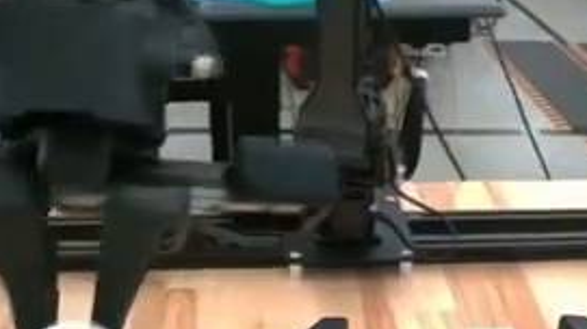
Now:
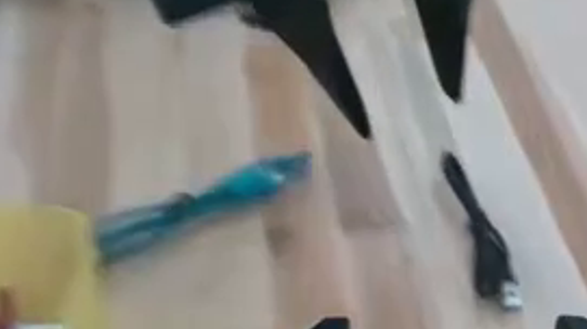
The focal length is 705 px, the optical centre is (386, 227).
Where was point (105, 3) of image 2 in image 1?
[198, 290]
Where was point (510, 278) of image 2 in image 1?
out of view
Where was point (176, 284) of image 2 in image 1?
out of view
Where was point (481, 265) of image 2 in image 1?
out of view
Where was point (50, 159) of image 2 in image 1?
out of view
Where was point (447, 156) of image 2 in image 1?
out of view
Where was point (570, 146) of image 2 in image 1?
out of view
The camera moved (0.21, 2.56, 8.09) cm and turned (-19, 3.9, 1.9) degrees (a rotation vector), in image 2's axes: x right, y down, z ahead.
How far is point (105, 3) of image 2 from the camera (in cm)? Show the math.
In image 1: (198, 290)
Lens distortion: small
Corrected for the turn = (198, 290) rotated by (19, -3.9, -1.9) degrees = (138, 59)
Shift in y = 59 - 3 = 56 px
Pixels from centre = 59 - 227 = -168 px
Depth = (focal length * move down - pixels from centre * move ahead) / shift = (705 * 2.56 - (-168) * 8.09) / 56 = (1804.8 - (-1359.12)) / 56 = 3163.92 / 56 = 56.5 cm
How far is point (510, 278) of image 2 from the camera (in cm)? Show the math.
In image 1: out of view, so can't triangulate
Estimated depth: about 40.0 cm
